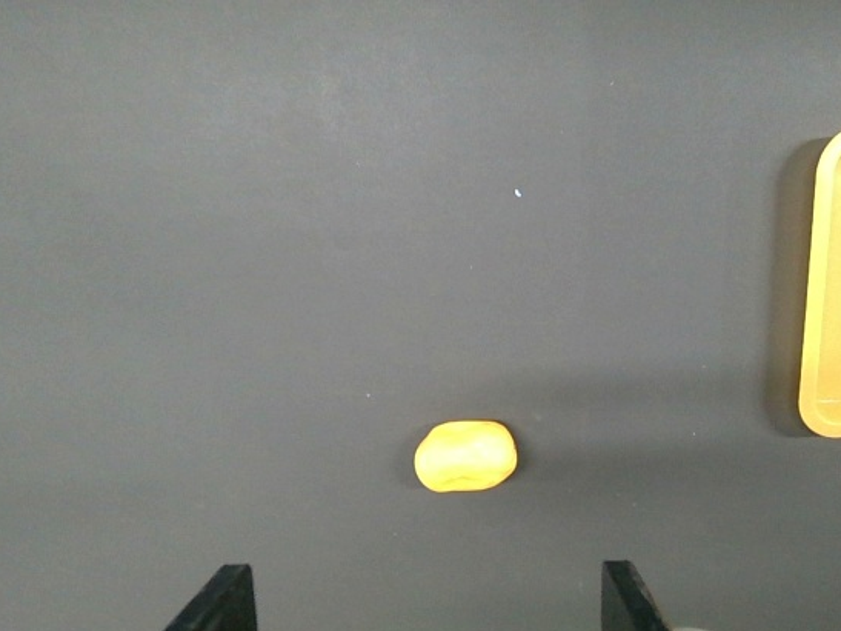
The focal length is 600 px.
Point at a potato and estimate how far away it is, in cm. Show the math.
Position in the image: (465, 457)
Edges: (414, 456), (517, 456)
Size in the image = 517 - 414 = 103 px
Real size: about 9.1 cm
Depth = focal length * real size / size in the image = 600 * 9.1 / 103 = 53.0 cm
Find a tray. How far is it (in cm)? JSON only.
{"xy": [831, 308], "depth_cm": 52.4}
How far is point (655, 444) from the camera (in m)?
0.56
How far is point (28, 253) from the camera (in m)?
0.53
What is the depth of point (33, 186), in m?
0.52
